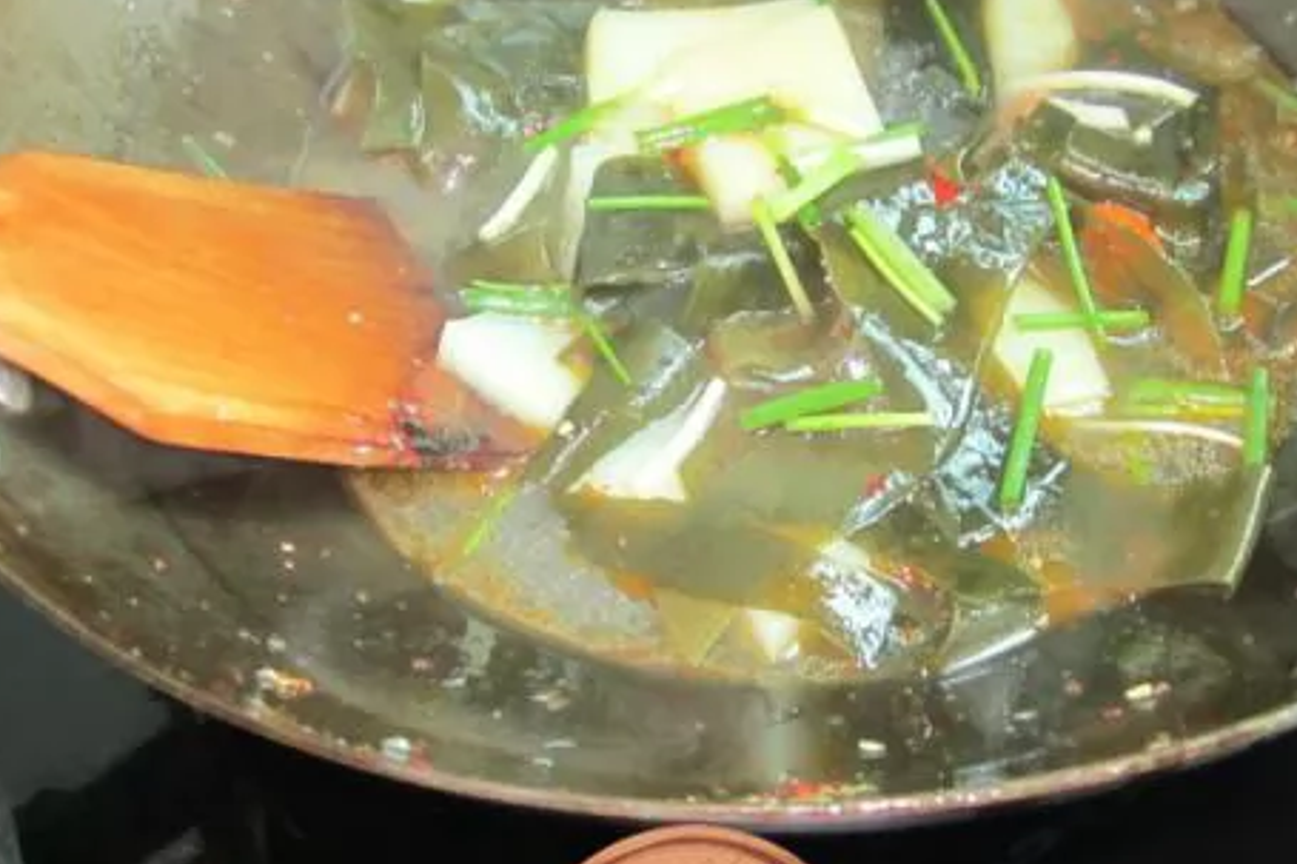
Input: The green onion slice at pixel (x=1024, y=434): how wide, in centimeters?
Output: 0.5 cm
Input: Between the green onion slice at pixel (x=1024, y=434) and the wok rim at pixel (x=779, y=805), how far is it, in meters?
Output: 0.132 m
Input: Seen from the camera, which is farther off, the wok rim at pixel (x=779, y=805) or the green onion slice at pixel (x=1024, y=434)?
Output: the green onion slice
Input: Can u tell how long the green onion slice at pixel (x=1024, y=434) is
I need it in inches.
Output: 1.3 in
